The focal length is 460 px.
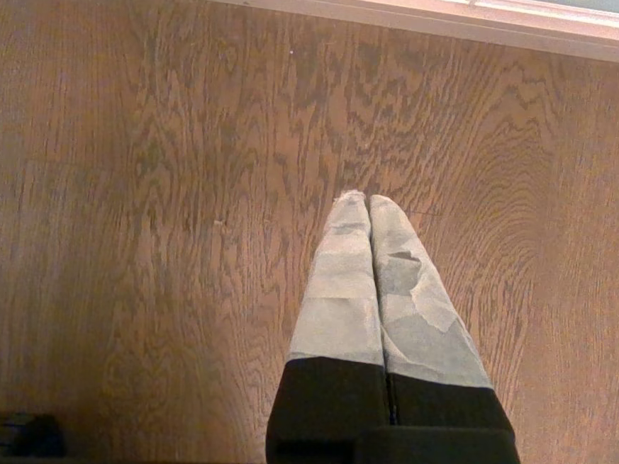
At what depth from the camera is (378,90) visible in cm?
58.3

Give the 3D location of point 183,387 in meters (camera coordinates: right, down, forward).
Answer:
(-0.167, 0.208, 0.608)

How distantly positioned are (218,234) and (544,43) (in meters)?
0.484

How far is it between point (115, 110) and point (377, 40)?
0.349 meters

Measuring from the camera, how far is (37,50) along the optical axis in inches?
23.01

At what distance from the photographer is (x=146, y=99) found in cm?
58.7

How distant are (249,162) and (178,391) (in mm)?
318

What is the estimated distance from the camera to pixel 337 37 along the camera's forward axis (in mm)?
579

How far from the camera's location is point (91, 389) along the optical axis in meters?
0.608

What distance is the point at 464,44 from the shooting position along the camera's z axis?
578 mm

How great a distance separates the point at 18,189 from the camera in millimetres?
595

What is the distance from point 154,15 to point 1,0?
19.5cm

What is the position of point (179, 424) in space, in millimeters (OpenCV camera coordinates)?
(-174, 258, 610)

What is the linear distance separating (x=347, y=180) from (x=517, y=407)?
387 millimetres

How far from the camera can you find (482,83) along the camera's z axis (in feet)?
1.909

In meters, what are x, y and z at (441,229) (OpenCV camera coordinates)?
(0.174, -0.003, 0.595)

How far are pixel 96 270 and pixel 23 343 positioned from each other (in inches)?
5.44

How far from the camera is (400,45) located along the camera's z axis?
579 mm
